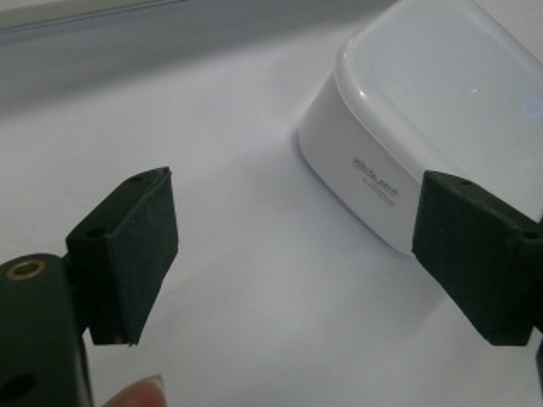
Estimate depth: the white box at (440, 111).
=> 16.3 centimetres
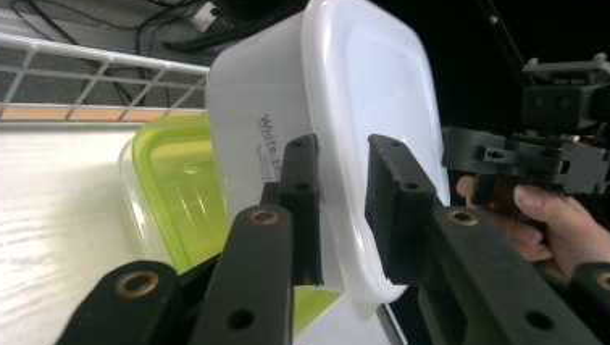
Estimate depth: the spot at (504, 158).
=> 20.5 centimetres
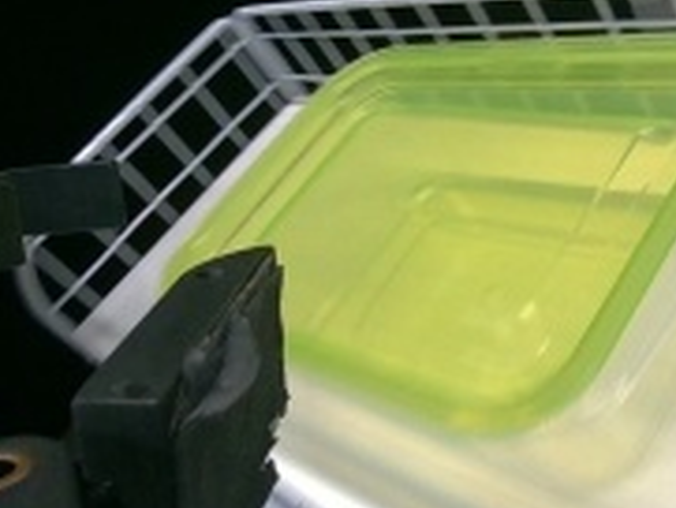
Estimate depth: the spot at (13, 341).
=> 113.7 centimetres
